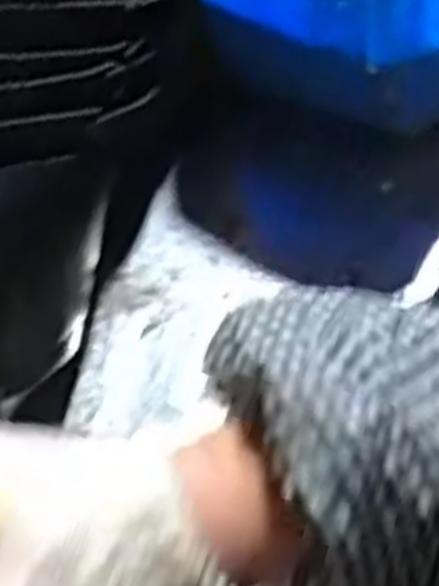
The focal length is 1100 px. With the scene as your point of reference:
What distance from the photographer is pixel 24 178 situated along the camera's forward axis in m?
0.43

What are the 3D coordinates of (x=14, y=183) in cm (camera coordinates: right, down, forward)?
(-7.9, -4.2, 42.5)

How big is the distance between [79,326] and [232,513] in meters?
0.19

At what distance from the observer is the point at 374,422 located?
0.28m

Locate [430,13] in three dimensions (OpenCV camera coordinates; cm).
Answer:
(8.7, -11.5, 44.4)

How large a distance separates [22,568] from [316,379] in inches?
3.42

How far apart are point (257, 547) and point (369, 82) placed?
255 mm

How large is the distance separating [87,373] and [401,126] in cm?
18.2

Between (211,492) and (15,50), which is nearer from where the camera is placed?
(211,492)

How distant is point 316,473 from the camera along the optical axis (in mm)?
276

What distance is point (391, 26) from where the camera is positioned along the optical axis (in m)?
0.45

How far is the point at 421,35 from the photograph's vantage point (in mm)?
451

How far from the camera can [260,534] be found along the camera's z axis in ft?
0.96

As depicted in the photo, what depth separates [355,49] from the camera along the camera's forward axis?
467 millimetres

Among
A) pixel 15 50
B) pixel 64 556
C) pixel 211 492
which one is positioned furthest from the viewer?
pixel 15 50

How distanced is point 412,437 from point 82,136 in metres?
0.23

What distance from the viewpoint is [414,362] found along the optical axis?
307 millimetres

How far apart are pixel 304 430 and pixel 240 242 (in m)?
0.24

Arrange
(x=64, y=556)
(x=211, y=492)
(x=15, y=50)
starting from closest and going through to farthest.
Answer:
1. (x=64, y=556)
2. (x=211, y=492)
3. (x=15, y=50)

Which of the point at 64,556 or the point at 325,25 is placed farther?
the point at 325,25

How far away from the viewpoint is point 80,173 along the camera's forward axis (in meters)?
0.46

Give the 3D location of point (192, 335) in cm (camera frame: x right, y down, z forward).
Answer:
(-1.1, 1.8, 47.2)

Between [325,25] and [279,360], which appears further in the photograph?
[325,25]
